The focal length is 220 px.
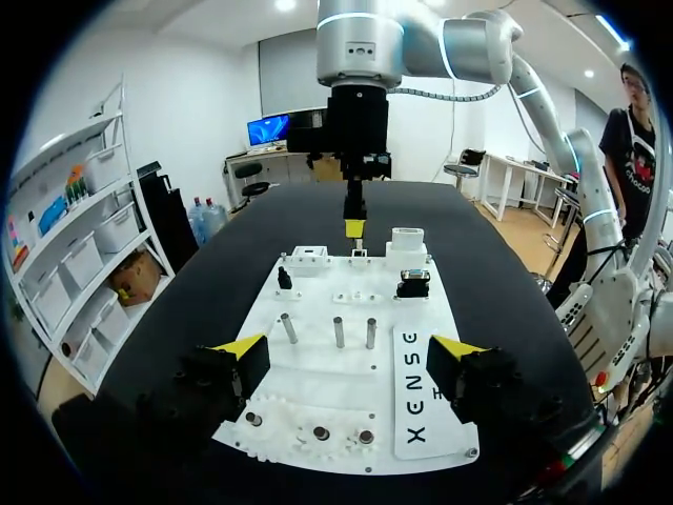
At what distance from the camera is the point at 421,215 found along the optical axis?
19.93 inches

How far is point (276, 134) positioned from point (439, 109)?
85.84 inches

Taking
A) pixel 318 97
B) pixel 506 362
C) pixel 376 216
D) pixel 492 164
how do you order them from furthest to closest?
pixel 318 97
pixel 492 164
pixel 376 216
pixel 506 362

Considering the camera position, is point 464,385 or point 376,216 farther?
point 376,216

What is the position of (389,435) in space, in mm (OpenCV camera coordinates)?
(35, 148, 138)

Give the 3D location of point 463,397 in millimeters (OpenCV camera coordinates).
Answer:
(46, 56, 67)

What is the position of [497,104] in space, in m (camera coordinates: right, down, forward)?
(1.798, -1.817, 1.698)

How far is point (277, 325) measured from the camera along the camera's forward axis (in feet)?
0.79

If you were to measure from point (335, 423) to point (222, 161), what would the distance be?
9.456 ft

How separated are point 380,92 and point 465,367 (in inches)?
9.53

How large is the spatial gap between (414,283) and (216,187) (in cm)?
270.2

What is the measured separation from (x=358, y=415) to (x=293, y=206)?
54.0cm

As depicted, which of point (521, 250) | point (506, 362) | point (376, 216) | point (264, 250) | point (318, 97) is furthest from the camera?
point (318, 97)

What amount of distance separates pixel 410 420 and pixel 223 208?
214.0cm

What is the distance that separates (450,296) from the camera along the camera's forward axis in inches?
10.87

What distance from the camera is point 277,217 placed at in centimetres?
53.7

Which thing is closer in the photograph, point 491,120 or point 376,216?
point 376,216

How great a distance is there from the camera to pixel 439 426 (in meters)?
0.14

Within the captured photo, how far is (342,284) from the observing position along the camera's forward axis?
30.1cm

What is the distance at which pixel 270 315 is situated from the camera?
0.847 ft

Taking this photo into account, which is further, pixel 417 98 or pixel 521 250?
pixel 417 98

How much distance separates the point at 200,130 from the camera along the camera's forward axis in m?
1.74

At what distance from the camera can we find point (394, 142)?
2.58 meters
